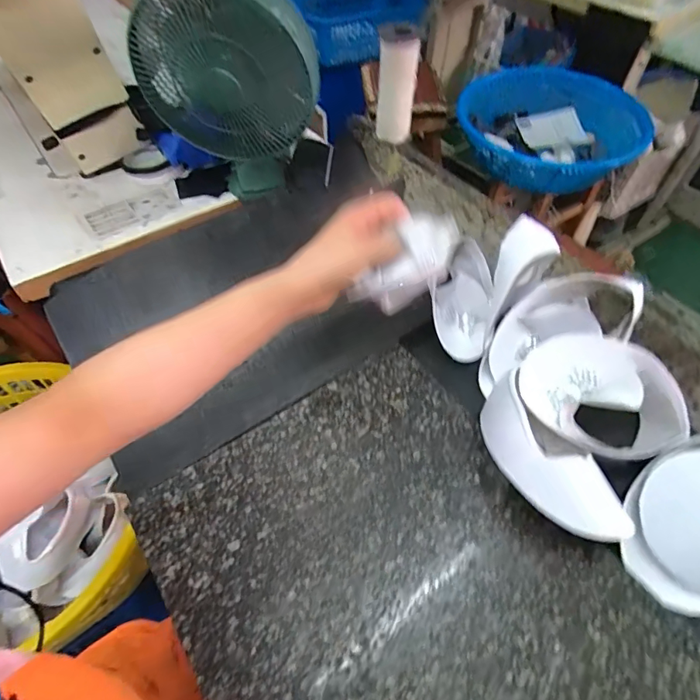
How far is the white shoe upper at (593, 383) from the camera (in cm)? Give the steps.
Opposite edges: (518, 371), (689, 421)
True span ≈ 18.4 cm
Apparent span = sqrt((689 - 518)^2 + (421 - 371)^2) = 178 px
Focal length ≈ 440 px
Depth = focal length * true span / apparent span = 440 * 18.4 / 178 = 45.5 cm
